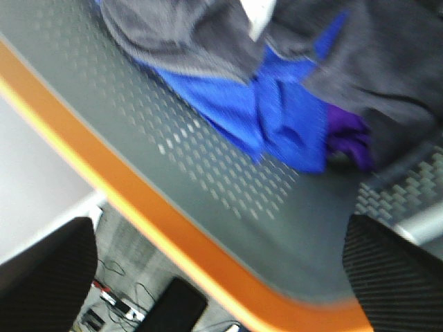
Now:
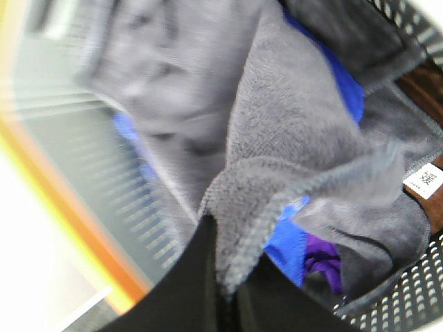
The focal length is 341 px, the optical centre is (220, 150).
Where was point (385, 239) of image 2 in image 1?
[424, 94]
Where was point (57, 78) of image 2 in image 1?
out of view
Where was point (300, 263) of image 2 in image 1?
[321, 144]
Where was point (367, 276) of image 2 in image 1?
[403, 142]
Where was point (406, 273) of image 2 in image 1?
out of view
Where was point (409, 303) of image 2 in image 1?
out of view
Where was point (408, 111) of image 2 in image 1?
out of view
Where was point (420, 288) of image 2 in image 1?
out of view
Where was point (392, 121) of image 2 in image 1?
out of view
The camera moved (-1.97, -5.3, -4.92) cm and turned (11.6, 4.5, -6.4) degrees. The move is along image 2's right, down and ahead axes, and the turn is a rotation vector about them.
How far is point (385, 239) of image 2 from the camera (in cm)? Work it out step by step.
Match in image 1: (424, 94)
Lens distortion: small
Corrected for the turn = (424, 94) rotated by (-11.6, -4.5, 6.4) degrees = (389, 185)
Parallax in y = 185 - 239 = -54 px
Pixels from centre = 185 - 150 = 35 px
Depth = (focal length · move down - pixels from centre · move ahead) / parallax = (341 · (-5.3) - 35 · (-4.92)) / (-54) = (-1807.3 - (-172.2)) / (-54) = -1635.1 / (-54) = 30.3 cm
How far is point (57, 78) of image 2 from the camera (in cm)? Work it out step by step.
Match in image 1: out of view, so can't triangulate
Depth ≈ 33.8 cm
